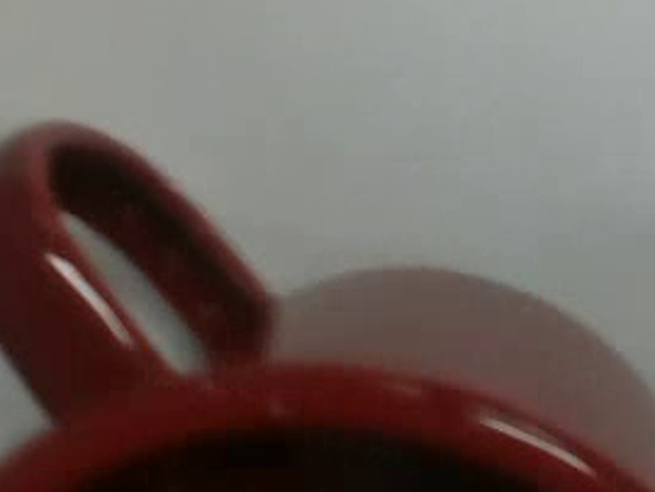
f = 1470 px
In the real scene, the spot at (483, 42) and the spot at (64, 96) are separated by 60 mm, point to point.
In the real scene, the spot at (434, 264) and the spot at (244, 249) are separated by 28 mm, point to point.
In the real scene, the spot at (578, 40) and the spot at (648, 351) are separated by 46 mm, point to point.
